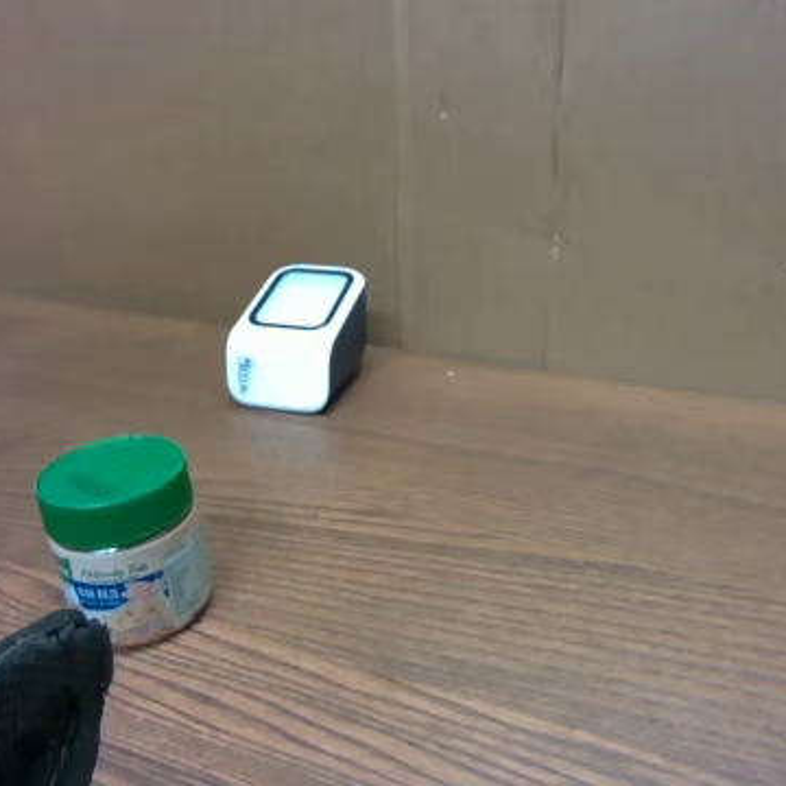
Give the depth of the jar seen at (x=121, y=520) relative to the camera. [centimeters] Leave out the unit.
30.9
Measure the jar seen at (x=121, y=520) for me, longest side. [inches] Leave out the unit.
3.9
